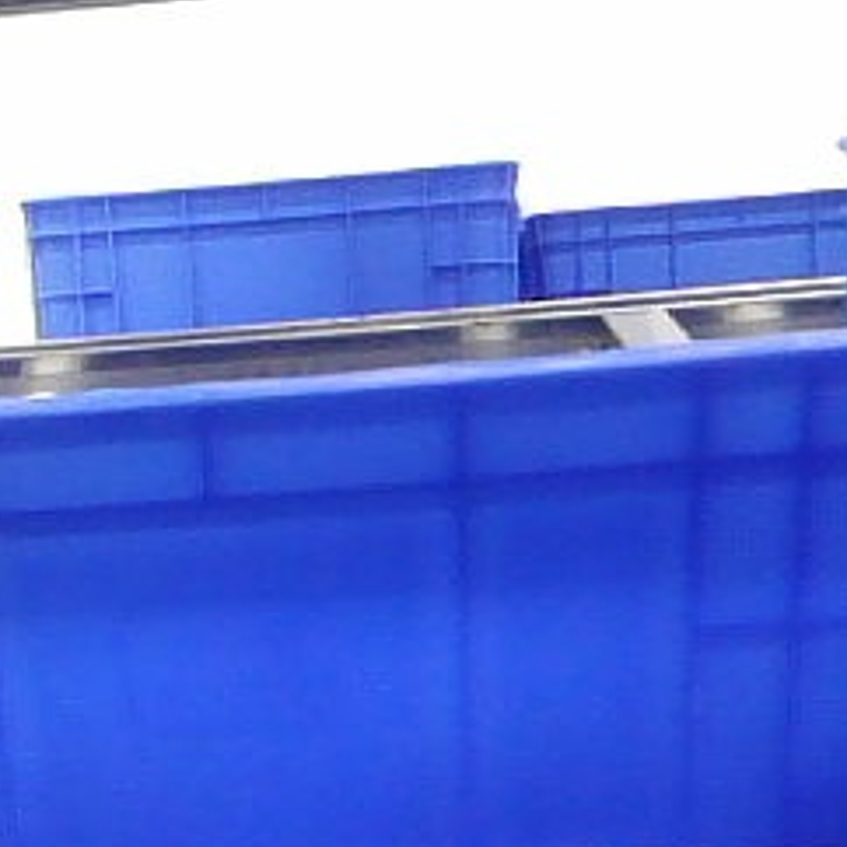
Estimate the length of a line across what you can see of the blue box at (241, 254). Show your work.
Actual size ≈ 41.6 cm
Opposite edges: (34, 271), (515, 232)
Size in pixels = √((515 − 34)² + (271 − 232)²) = 483 px
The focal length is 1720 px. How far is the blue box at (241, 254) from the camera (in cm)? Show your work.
Distance from the camera = focal length × actual size ÷ size in pixels = 1720 × 41.6 ÷ 483 = 148.1 cm
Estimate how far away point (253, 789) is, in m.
0.515
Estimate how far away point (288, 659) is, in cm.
49.7
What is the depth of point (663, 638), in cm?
49.3
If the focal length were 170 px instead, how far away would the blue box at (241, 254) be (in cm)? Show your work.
Distance from the camera = focal length × actual size ÷ size in pixels = 170 × 41.6 ÷ 483 = 14.6 cm
